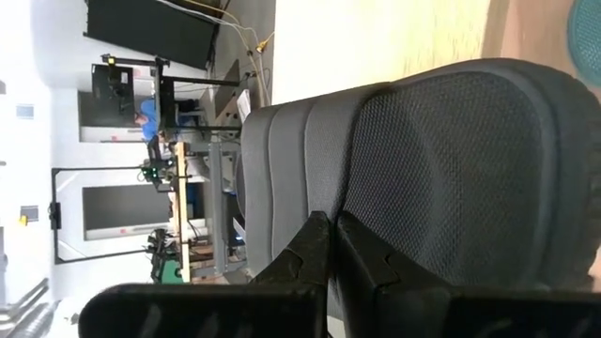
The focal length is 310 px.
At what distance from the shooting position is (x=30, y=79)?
3.716 meters

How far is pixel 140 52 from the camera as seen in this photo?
13.208 feet

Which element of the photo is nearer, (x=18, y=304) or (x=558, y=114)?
(x=558, y=114)

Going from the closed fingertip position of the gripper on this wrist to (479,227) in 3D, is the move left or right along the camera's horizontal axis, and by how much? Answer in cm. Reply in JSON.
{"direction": "right", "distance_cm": 4.7}

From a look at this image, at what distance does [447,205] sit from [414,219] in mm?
12

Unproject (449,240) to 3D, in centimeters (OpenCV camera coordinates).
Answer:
(4.9, 2.3, 10.2)

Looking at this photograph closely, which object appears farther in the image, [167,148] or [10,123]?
[10,123]

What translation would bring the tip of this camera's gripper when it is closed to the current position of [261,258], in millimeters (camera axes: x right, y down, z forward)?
(-31, 24, 40)

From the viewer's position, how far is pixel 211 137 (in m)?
3.512

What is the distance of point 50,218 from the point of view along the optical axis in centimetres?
309.9

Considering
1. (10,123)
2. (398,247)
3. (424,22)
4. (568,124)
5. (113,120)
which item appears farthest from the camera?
(10,123)

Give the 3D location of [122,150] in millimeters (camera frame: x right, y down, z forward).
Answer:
(-2484, -296, 4149)

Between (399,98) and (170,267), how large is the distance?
11.634ft

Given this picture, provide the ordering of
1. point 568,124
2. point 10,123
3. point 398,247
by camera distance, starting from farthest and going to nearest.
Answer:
1. point 10,123
2. point 398,247
3. point 568,124

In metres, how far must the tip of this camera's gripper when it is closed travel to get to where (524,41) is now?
0.222

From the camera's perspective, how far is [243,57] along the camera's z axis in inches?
134.57

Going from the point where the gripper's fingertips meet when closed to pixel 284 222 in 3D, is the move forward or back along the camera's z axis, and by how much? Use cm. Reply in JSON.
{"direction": "forward", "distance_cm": 2.4}

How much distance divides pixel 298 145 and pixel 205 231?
11.256 feet

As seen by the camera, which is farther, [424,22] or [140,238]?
[140,238]

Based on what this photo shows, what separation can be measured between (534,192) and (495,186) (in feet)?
0.033

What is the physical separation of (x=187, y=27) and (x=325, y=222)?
4744mm

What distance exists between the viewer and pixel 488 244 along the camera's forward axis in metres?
0.098

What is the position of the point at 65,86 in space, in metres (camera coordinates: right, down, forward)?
(-3.076, -1.104, 3.884)

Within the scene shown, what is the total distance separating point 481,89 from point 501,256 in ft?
0.176

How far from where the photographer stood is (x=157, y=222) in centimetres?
404.3

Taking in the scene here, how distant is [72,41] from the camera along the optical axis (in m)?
3.793

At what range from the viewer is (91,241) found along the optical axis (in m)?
3.754
